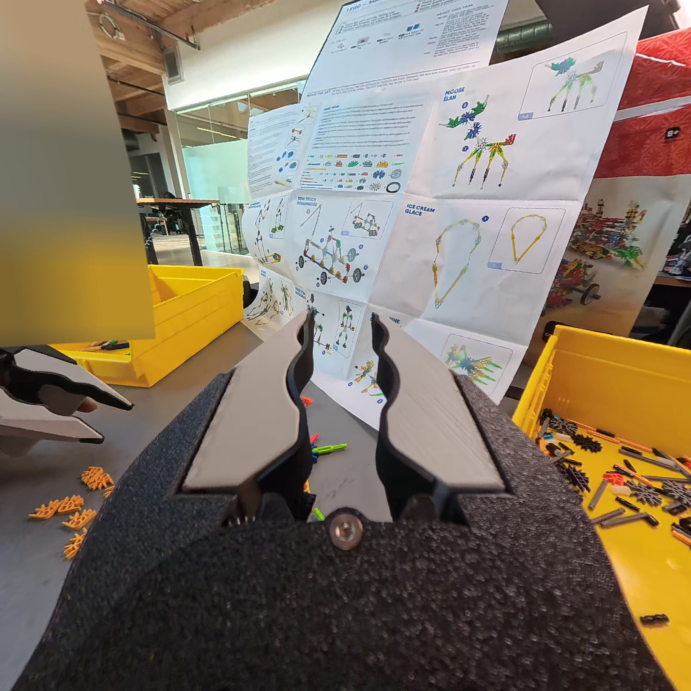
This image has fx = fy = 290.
- depth at the instruction sheet near (x=430, y=231): 348 mm.
- the instruction sheet near (x=430, y=231) distance from the surface at (x=669, y=407): 286 mm.
- camera range to the surface at (x=437, y=126): 355 mm.
- depth reading for the surface at (x=669, y=407): 265 mm.
- far object the surface at (x=498, y=135) vs the surface at (x=28, y=462): The surface at (x=498, y=135).
- the surface at (x=325, y=80) depth from viewpoint: 462 mm.
